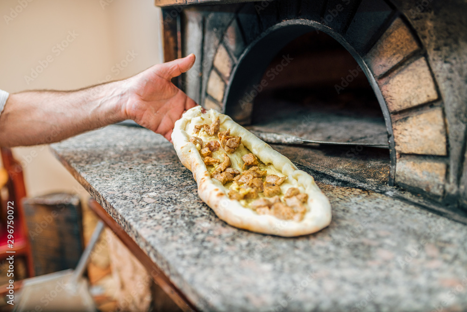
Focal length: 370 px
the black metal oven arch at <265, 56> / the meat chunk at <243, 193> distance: 17.1 inches
